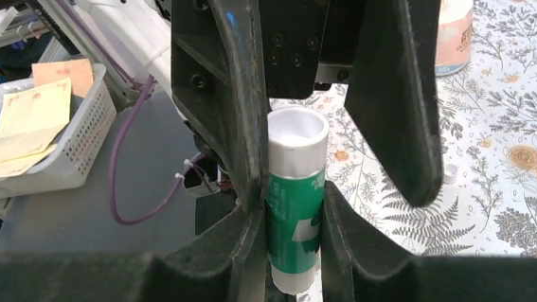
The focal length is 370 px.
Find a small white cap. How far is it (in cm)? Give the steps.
Location: (292, 283)
Edge pixels: (273, 280), (313, 280)
Apparent size = 313 - 273 = 40 px
Actual size: about 1.5 cm
Depth = focal length * actual size / apparent size = 370 * 1.5 / 40 = 13.9 cm
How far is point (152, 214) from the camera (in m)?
0.583
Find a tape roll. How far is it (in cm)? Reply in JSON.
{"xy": [454, 46], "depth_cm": 58.2}
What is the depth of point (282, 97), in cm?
16.6
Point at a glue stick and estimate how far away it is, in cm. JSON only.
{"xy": [297, 131], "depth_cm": 10.6}
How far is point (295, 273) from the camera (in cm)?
13.0
